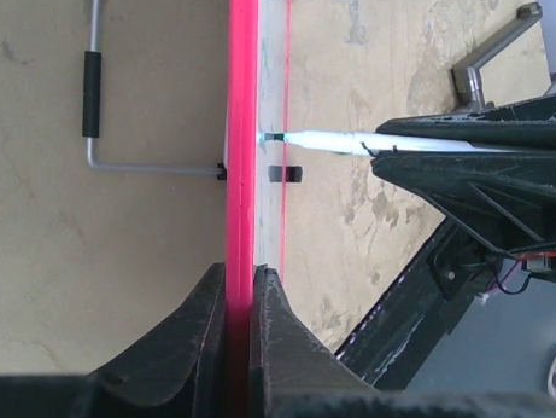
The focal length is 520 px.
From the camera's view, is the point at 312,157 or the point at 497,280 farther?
the point at 497,280

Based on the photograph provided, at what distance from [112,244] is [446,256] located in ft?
1.319

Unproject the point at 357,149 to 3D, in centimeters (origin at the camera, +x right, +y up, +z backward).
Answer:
(3.3, 2.5, -21.6)

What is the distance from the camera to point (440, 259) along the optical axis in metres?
0.599

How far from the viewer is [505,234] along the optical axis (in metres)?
0.234

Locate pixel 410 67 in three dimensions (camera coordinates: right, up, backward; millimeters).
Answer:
(137, 147, -531)

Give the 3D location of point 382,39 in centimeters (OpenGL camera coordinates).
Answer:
(10.2, 16.5, -49.8)

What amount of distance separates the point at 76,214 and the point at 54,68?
91 millimetres

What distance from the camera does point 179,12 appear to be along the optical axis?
355mm

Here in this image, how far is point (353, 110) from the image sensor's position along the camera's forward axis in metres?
0.485

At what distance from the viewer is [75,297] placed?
0.336 meters

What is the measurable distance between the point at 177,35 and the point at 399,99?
0.257 m

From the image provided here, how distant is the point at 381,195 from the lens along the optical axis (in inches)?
20.69

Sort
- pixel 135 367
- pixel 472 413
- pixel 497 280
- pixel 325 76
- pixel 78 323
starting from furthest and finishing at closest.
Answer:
1. pixel 497 280
2. pixel 325 76
3. pixel 78 323
4. pixel 135 367
5. pixel 472 413

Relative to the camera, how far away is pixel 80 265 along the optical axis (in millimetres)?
334

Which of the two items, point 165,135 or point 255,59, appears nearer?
point 255,59

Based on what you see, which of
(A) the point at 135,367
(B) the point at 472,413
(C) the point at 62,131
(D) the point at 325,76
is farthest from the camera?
(D) the point at 325,76

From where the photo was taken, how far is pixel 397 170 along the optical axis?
0.216m

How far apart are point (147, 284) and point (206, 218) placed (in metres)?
0.065

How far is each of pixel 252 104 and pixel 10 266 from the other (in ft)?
0.837

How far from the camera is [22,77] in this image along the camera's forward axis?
29.7cm

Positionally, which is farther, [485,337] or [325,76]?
[485,337]

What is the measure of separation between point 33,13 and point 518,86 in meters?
0.602
